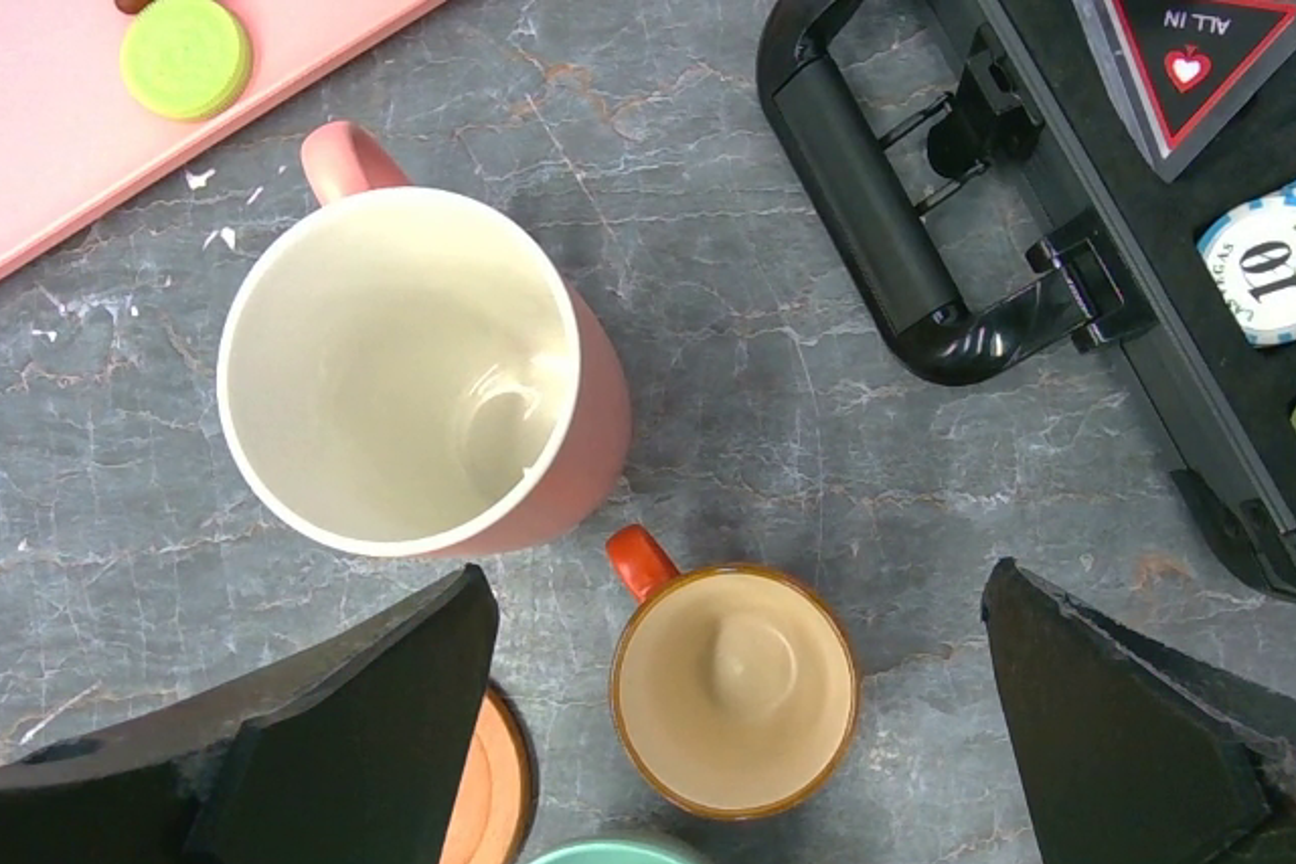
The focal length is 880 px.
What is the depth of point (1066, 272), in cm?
23.8
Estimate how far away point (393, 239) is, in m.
0.20
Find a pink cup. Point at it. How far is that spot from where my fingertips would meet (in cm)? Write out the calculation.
Where the fingertips would meet: at (737, 587), depth ≈ 15.0 cm
Pink cup: at (412, 375), depth ≈ 25.0 cm
Ahead = object depth − fingertip depth = 25.0 − 15.0 = 10.0 cm
Right of the fingertips ≈ -9.4 cm
Down from the fingertips ≈ -4.9 cm
Total distance = √(ahead² + right² + down²) = √(10.0² + (-9.4)² + (-4.9)²) = 14.6 cm
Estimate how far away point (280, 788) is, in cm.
8.1
